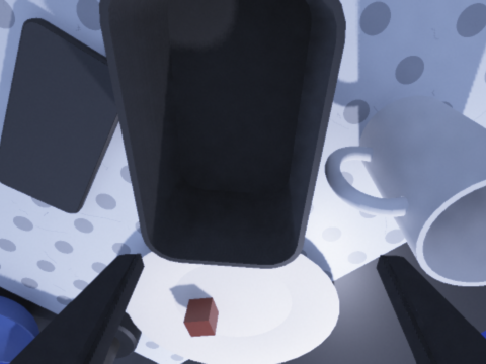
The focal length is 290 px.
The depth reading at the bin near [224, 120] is 22.4cm.
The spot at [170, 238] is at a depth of 20.3cm.
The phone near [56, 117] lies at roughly 22.8cm from the camera.
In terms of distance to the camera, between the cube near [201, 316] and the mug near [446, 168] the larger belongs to the cube.
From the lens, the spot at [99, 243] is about 30.9cm away.
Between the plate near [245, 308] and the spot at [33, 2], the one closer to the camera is the spot at [33, 2].
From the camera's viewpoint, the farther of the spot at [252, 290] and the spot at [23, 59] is the spot at [252, 290].
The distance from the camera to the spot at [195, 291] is 33.5cm.
